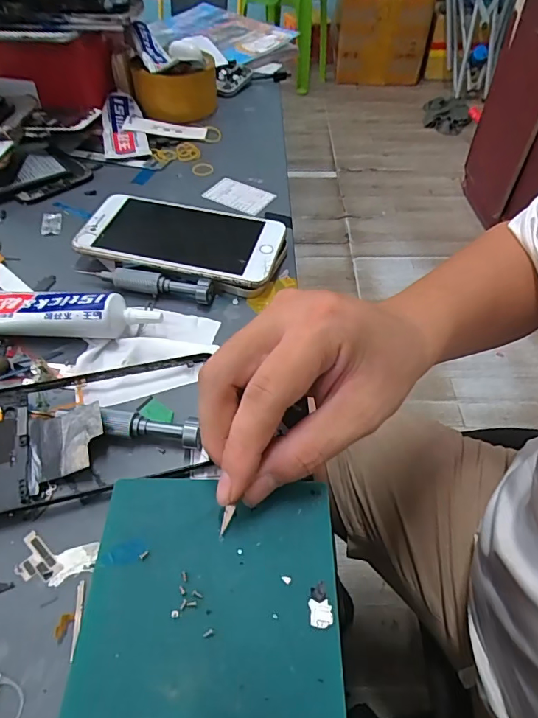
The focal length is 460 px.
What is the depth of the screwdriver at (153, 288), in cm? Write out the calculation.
Edge pixels: (78, 273), (213, 291)
Real size across the line of sight: about 10.1 cm
Size in the image = sqrt((213 - 78)^2 + (291 - 273)^2) = 136 px
Distance = focal length * real size / size in the image = 460 * 10.1 / 136 = 34.2 cm
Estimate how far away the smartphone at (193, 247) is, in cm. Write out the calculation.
Edge pixels: (84, 224), (279, 257)
Real size across the line of sight: about 15.7 cm
Size in the image = sqrt((279 - 84)^2 + (257 - 224)^2) = 198 px
Distance = focal length * real size / size in the image = 460 * 15.7 / 198 = 36.5 cm
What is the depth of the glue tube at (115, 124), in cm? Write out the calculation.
Edge pixels: (124, 93), (124, 159)
Real size across the line of sight: about 7.1 cm
Size in the image = 159 - 93 = 66 px
Distance = focal length * real size / size in the image = 460 * 7.1 / 66 = 49.5 cm
